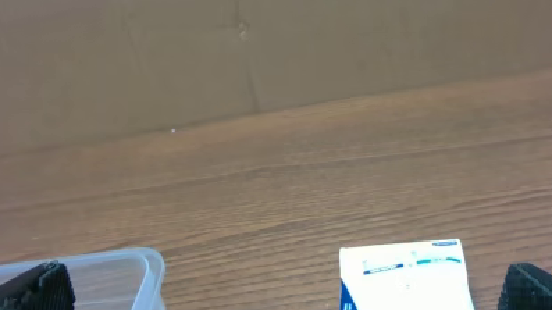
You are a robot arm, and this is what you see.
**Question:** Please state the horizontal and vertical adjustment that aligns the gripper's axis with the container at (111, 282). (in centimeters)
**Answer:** 9.9 centimetres to the left; 12.3 centimetres down.

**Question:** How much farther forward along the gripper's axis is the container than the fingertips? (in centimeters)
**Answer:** Roughly 12.7 centimetres.

